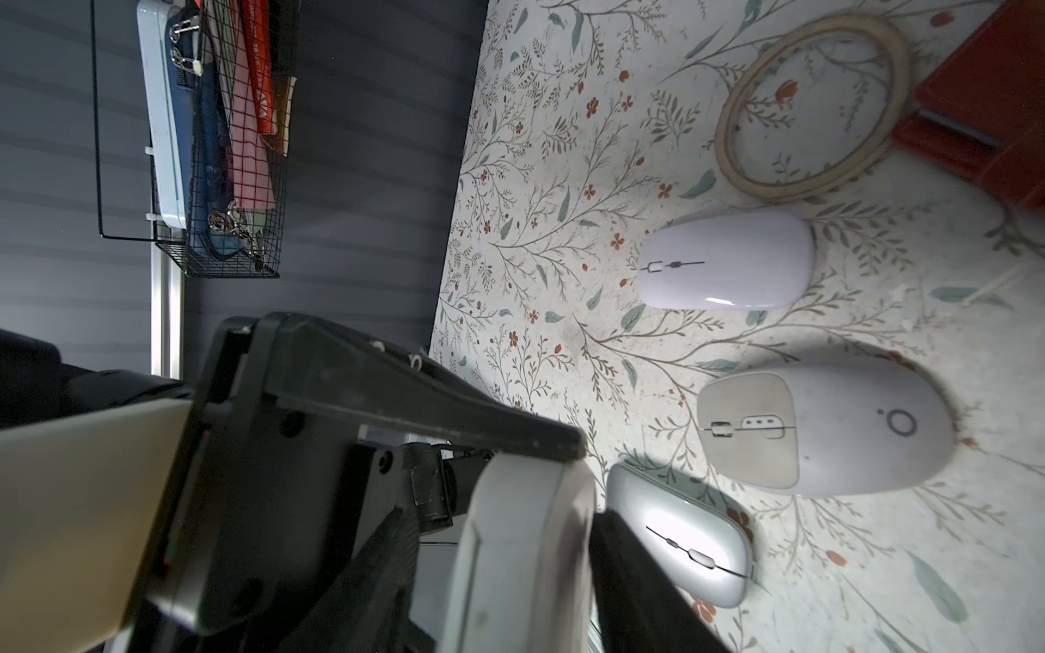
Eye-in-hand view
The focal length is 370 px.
For someone facing the lens head-on, which arm, left or right, could reach the pale grey mouse at (836, 431) without crossing their body?
Left

A puck slides from the lilac mouse at (729, 263) horizontally toward the left border of the image. Will it go over the image's central vertical line?
Yes

Moving the pale grey mouse at (836, 431) away from the photo's centre by pushing: which side is the pusher on, left or right?
Left

